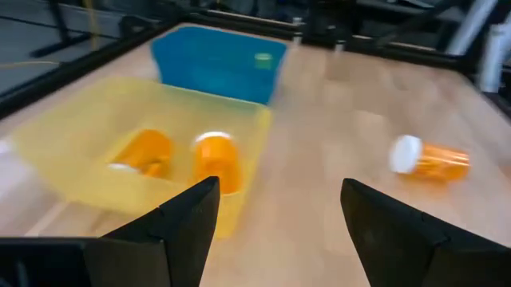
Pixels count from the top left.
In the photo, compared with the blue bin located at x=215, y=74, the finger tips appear lower.
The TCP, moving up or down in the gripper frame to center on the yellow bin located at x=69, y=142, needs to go 24 millimeters down.
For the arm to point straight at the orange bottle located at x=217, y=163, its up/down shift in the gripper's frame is 35 millimeters down.
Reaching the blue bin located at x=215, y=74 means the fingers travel 70 millimeters to the left, 26 millimeters up and 280 millimeters forward.
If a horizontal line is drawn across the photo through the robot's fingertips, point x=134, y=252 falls below it.
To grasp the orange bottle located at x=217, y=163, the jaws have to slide left.
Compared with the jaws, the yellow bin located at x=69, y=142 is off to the left.
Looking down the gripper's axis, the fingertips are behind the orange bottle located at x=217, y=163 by 109 millimeters.
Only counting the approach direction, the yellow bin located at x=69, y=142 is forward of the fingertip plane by 131 millimeters.
